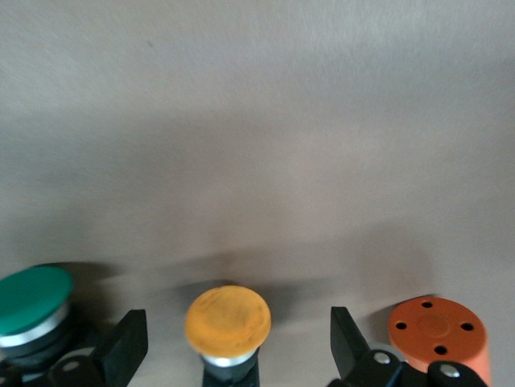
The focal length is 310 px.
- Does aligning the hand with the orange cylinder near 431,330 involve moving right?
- yes
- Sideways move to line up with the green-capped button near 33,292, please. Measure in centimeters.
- left 9.0 cm
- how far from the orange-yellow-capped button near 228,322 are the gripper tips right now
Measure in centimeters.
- roughly 2.7 cm
